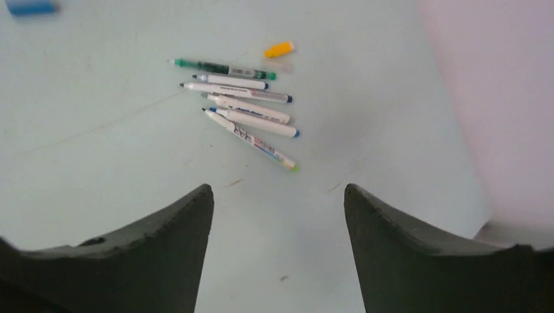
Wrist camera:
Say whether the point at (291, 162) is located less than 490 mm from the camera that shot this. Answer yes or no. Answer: Yes
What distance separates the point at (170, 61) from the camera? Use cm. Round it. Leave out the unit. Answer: 28
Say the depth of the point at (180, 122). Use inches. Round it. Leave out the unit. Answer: 11
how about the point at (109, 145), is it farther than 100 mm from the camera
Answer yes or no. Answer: Yes
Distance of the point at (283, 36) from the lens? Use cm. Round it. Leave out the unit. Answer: 35
